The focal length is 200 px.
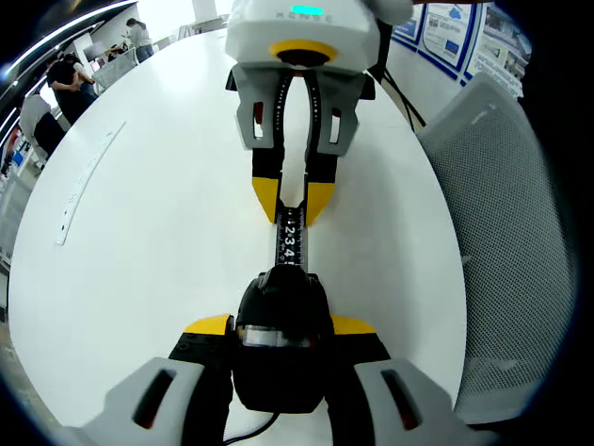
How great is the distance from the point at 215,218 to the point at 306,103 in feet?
0.747

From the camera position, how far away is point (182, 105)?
0.902ft

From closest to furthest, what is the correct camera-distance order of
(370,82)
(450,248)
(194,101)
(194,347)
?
(194,347)
(370,82)
(450,248)
(194,101)

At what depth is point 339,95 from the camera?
0.110 meters

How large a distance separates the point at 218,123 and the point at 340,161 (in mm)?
179

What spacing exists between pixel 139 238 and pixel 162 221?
34 millimetres

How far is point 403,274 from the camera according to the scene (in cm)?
16.2

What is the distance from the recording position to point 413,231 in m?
0.182

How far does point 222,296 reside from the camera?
5.73 inches

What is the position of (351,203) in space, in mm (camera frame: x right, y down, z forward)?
(54, -20, 192)

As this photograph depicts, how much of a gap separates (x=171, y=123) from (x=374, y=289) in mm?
360

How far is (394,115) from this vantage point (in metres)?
0.282

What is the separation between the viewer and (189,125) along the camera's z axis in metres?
0.242

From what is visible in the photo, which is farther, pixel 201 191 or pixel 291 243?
pixel 201 191

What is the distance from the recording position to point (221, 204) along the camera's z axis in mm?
183

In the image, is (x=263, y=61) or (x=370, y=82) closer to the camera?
(x=263, y=61)

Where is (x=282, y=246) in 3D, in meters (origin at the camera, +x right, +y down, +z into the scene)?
(-0.011, 0.019, 0.159)

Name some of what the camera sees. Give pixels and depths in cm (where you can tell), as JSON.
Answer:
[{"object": "grey mesh chair", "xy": [504, 232]}, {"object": "black tape measure case", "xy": [280, 327], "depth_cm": 7.3}, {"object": "blade", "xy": [290, 239], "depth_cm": 16.1}]
